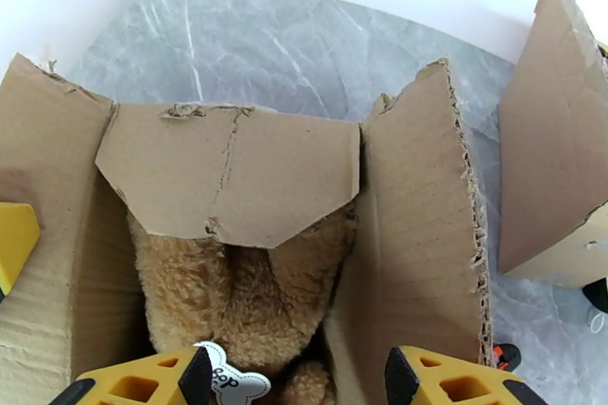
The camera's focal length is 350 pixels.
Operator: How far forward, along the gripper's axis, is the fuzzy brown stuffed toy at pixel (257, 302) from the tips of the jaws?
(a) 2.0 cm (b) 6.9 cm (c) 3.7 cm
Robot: b
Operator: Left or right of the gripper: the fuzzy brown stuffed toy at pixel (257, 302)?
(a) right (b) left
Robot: b
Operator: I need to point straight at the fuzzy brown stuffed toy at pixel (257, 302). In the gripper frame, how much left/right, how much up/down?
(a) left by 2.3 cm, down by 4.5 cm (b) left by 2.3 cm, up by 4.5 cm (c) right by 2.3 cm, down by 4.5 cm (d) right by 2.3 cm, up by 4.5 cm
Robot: a
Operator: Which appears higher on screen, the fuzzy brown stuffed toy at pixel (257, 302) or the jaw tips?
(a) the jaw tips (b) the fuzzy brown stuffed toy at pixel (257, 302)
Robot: b
